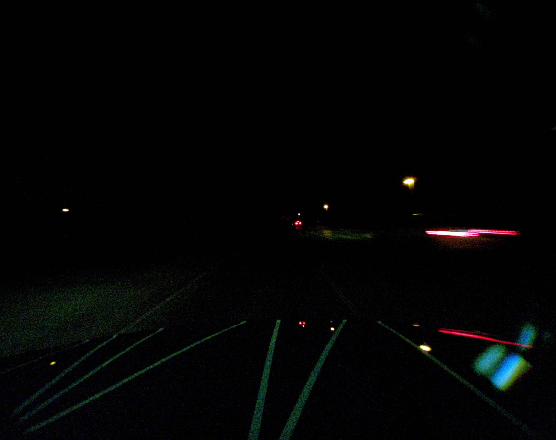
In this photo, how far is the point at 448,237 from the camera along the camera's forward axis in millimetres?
5715

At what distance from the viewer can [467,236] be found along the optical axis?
17.2ft

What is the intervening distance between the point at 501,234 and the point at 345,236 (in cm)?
1317

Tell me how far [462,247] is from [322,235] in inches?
613

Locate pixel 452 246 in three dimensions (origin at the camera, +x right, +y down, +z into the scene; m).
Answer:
(4.94, 0.70, 5.58)

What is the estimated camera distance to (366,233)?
63.9 feet

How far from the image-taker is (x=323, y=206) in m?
49.7

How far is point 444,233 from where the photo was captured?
592 centimetres

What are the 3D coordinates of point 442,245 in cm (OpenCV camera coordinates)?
(492, 68, 589)

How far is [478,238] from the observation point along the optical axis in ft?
16.2

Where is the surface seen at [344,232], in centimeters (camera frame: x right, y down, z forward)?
(779, 119, 2336)

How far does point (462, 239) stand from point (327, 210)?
35912 mm

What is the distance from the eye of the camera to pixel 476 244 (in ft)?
16.4

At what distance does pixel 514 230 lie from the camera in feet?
15.9

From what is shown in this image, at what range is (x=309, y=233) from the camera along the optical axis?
23750 mm
